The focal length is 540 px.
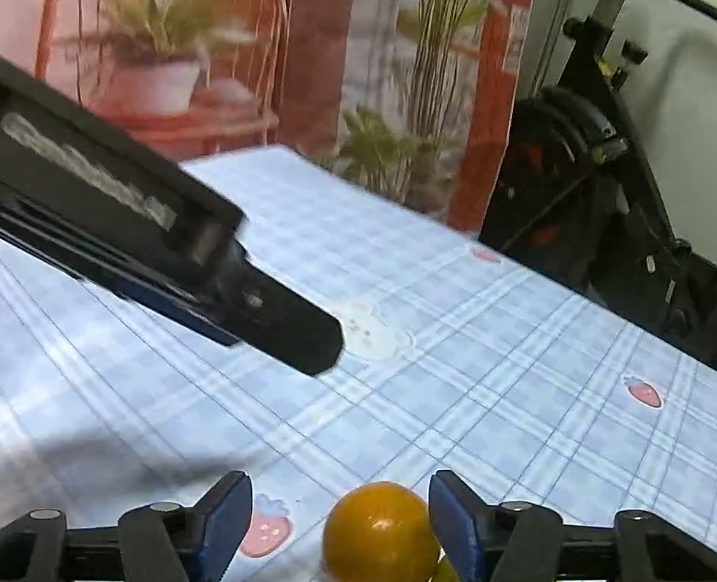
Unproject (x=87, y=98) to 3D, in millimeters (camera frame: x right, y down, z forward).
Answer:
(-429, -322, 773)

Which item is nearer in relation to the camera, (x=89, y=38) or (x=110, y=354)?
(x=110, y=354)

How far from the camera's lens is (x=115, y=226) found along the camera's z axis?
95 millimetres

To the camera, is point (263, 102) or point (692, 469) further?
point (263, 102)

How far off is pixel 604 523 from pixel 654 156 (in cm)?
122.3

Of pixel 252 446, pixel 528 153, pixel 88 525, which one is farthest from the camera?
pixel 528 153

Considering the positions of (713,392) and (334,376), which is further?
(713,392)

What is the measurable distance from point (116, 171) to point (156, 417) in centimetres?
16.3

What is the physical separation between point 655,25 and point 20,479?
4.815 ft

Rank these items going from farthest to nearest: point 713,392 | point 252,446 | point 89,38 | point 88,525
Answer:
1. point 89,38
2. point 713,392
3. point 252,446
4. point 88,525

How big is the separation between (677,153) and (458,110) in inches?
21.93

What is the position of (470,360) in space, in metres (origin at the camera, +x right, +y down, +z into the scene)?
(0.063, 0.038, 0.302)

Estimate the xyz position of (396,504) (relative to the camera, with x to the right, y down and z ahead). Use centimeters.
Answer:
(1.2, 6.5, 15.9)

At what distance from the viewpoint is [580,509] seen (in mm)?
215

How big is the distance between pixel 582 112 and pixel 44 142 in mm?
1129

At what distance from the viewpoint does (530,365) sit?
306 millimetres

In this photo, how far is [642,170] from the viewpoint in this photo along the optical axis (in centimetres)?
93.7

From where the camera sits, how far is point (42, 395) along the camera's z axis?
0.23 m

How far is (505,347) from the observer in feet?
1.04

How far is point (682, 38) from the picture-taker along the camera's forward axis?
1.04 metres

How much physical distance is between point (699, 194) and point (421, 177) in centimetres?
65.1

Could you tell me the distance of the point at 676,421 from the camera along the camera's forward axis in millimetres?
279

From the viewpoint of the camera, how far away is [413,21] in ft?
3.03
